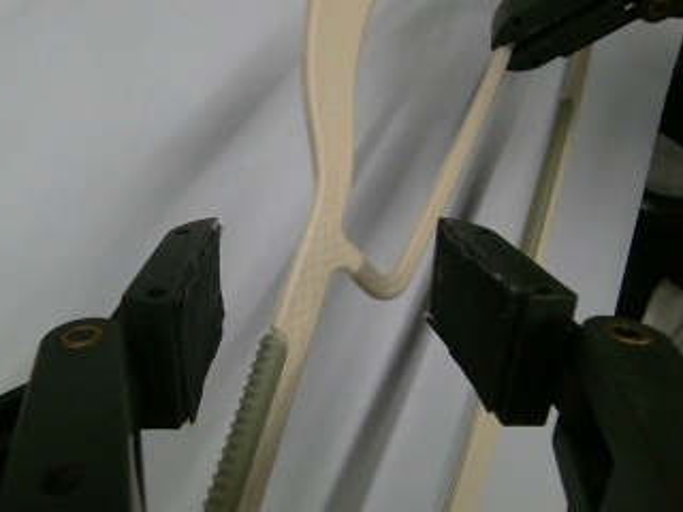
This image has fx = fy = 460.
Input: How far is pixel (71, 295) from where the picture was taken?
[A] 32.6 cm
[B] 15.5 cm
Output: B
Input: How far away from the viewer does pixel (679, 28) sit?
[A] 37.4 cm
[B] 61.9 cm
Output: A
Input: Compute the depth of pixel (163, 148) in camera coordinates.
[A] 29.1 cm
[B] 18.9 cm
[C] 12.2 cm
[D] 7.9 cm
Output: B
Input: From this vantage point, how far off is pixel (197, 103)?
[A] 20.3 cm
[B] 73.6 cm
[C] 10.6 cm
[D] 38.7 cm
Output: A
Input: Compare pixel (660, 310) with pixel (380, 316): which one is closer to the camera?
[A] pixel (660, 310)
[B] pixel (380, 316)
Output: B
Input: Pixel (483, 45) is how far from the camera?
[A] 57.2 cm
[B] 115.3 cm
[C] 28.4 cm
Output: C
